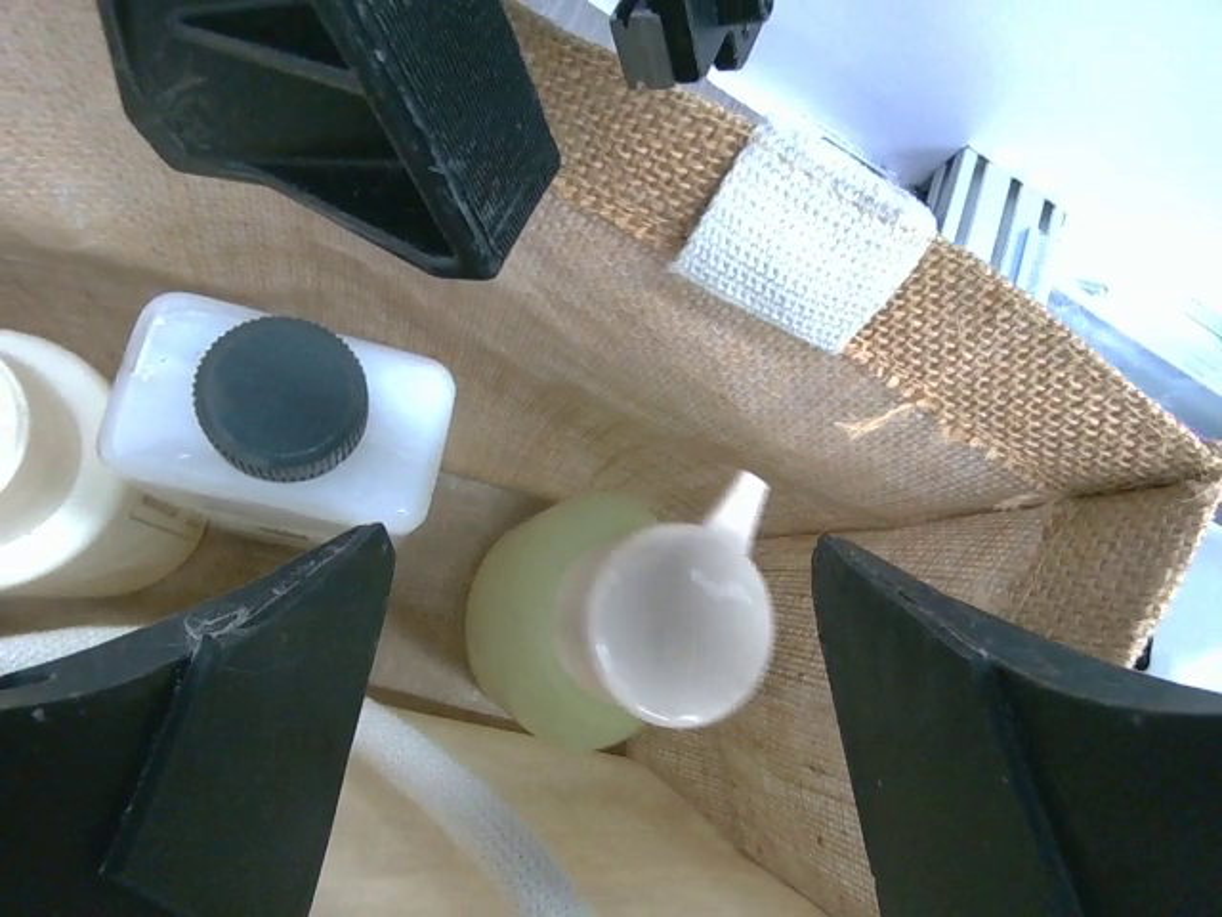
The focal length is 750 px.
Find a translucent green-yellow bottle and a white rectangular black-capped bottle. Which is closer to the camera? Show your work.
Translucent green-yellow bottle: at (526, 640), depth: about 23.7 cm
White rectangular black-capped bottle: at (279, 409), depth: about 15.7 cm
Comparison: 15.7 < 23.7
Answer: white rectangular black-capped bottle
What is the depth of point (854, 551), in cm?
13.5
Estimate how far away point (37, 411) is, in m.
0.168
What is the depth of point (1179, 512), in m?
0.132
